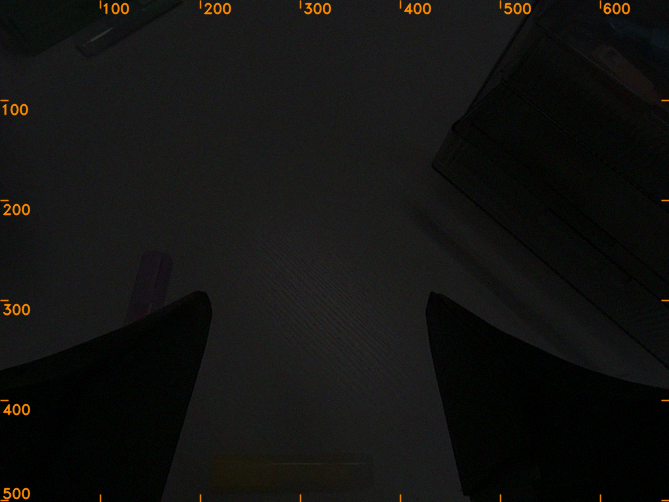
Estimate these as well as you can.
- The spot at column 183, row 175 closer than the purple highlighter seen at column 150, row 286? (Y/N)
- N
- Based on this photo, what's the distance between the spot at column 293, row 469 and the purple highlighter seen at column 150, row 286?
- 17 centimeters
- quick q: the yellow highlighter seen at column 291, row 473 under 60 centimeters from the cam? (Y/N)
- Y
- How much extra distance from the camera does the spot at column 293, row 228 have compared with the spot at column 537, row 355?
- 27 centimeters
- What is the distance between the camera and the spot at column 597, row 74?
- 25 centimeters
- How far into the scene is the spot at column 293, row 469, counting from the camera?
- 29 centimeters
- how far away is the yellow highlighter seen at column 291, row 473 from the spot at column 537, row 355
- 25 centimeters
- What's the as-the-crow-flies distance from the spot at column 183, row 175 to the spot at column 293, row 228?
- 11 centimeters
